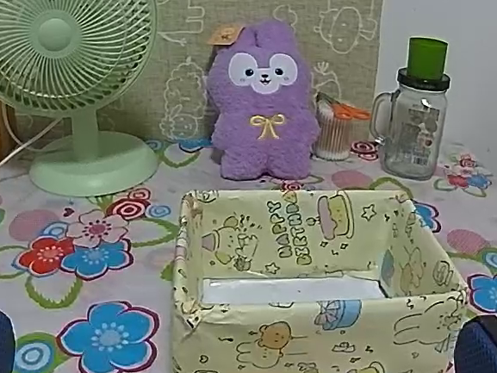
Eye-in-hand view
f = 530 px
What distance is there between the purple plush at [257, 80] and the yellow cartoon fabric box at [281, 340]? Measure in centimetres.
42.0 cm
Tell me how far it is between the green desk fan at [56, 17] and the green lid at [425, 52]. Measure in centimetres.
44.7 cm
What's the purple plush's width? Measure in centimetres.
12.9 cm
